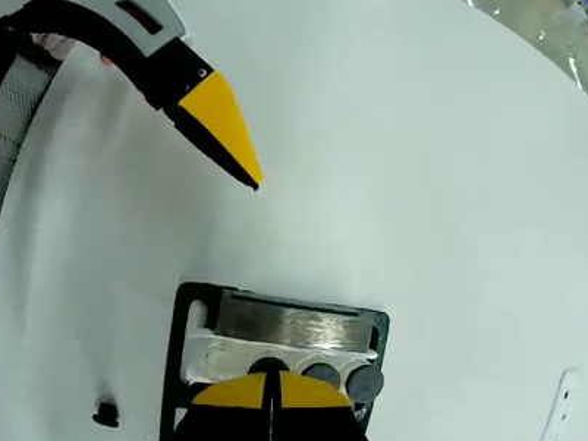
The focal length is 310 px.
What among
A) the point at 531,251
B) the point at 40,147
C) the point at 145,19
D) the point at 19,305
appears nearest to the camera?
the point at 145,19

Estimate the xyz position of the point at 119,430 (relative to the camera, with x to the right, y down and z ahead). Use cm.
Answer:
(-11.8, 14.7, 15.3)

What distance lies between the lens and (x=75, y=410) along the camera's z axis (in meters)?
0.149

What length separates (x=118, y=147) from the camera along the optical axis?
18.9 centimetres

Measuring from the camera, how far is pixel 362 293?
0.648 feet

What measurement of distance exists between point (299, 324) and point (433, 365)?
5.00 inches

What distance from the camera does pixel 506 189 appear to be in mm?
236

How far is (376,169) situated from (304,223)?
0.067 meters

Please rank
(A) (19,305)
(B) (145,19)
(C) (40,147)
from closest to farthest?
1. (B) (145,19)
2. (A) (19,305)
3. (C) (40,147)

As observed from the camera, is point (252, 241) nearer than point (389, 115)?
Yes

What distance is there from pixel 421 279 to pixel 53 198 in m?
0.273

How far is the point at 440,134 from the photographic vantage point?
9.17 inches

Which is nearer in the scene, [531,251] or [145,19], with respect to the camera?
[145,19]

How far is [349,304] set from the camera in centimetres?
19.5

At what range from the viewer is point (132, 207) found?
18.4 cm

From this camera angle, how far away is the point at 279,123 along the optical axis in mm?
211

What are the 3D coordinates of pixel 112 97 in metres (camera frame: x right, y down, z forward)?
(-0.139, -0.096, 0.195)

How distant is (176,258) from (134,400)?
0.341ft

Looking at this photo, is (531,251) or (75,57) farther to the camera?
(531,251)

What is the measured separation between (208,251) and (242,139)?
0.303ft

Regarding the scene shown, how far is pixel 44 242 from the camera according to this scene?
168mm

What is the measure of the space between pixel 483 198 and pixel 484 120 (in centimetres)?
8.2

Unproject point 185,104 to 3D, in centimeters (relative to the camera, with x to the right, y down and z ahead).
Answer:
(-4.0, -4.3, 10.4)
